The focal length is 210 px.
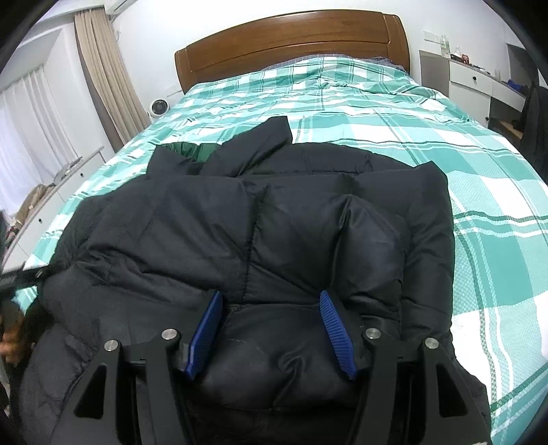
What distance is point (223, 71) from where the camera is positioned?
4.126 feet

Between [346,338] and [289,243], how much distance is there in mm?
60

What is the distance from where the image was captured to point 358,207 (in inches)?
4.48

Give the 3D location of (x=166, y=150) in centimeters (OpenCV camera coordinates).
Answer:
(-15.0, -12.5, 26.8)

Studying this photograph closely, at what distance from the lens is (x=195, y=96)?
1.120m

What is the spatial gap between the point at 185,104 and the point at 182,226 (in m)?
1.341

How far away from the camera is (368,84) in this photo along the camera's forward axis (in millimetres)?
687

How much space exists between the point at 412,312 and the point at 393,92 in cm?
85.4

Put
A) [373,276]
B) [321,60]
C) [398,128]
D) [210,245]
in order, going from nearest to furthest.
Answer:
[373,276] < [210,245] < [398,128] < [321,60]

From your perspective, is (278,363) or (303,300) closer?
(278,363)

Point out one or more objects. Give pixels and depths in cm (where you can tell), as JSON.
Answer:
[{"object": "white desk", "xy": [480, 81]}, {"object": "wooden headboard", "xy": [291, 37]}, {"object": "white fan", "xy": [158, 107], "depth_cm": 156.0}, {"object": "bed cover", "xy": [445, 144]}]

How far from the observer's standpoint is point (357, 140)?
284 millimetres

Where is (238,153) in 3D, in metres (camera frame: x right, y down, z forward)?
(-0.033, -0.090, 0.218)

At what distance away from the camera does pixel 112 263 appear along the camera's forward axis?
133mm

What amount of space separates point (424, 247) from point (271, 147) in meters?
0.180

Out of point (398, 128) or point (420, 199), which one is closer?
point (420, 199)

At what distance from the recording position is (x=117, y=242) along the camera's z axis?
137 millimetres

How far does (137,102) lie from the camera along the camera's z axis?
1646mm
